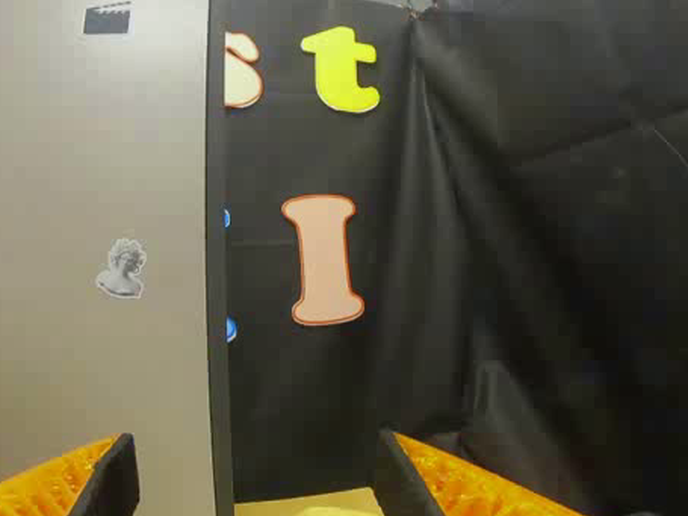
**distance camera pixel <61, 53>
Measure in cm. Number only.**
37.8

**Measure how far pixel <418, 335> and pixel <61, 53> are from each other. Measure in cm. Number only.**
104.9

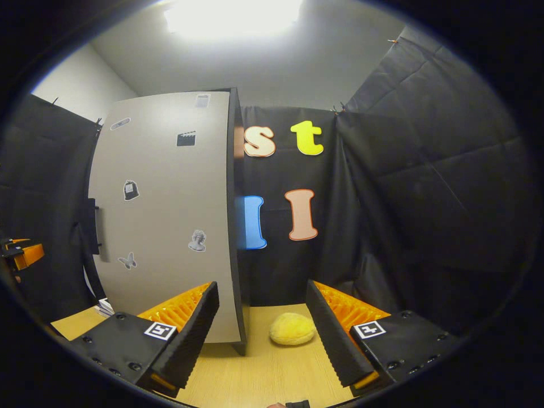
**distance camera the shut grey cabinet door seen at <165, 216>
Measure in cm. Number only.**
39.0

**Measure how far pixel <277, 194> and pixel <411, 203> are from each other. Measure in cm. Number only.**
73.2

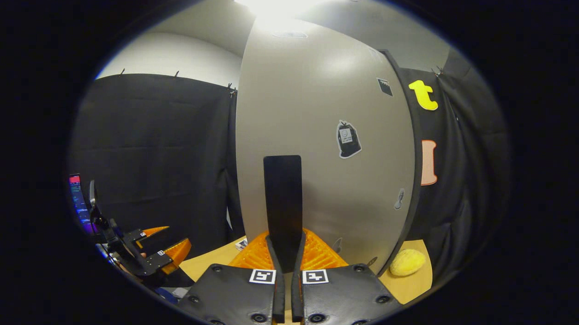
**distance camera the cabinet door seen at <324, 149>
Measure in cm. Number only.**
17.4

**Measure how far pixel <198, 150> and the cabinet door seen at <324, 149> are from each other. Measure in cm. Number only.**
119.9

